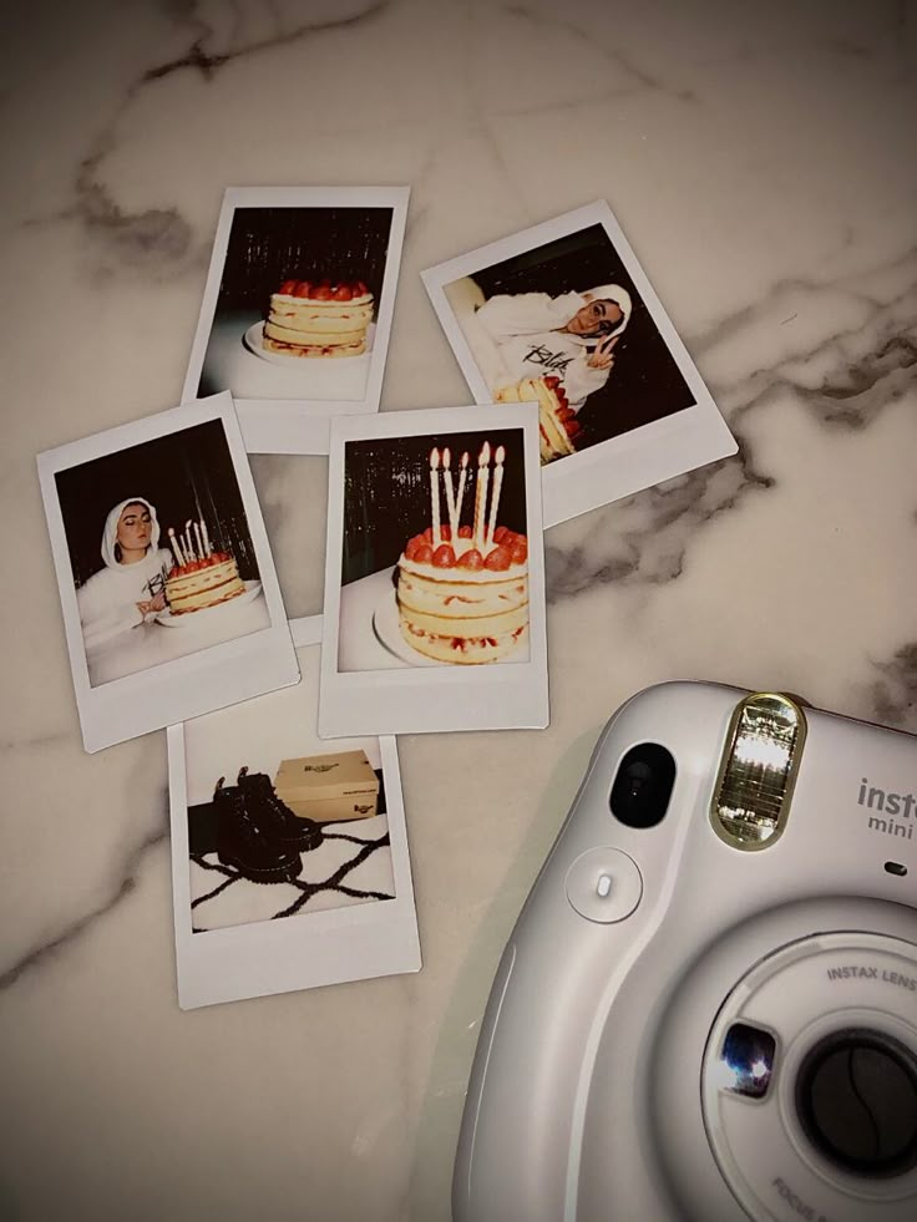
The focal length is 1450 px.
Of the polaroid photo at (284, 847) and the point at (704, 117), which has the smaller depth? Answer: The polaroid photo at (284, 847).
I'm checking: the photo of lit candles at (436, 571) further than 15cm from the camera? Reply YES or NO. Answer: YES.
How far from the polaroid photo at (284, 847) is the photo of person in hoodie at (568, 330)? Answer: 15.3cm.
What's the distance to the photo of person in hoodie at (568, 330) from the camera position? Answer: 38.3cm.
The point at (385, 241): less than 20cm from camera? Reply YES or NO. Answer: NO.
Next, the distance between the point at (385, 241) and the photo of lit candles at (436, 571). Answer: 10.2cm.
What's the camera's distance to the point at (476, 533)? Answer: 36.3cm.
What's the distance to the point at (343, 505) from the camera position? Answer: 36.9cm.
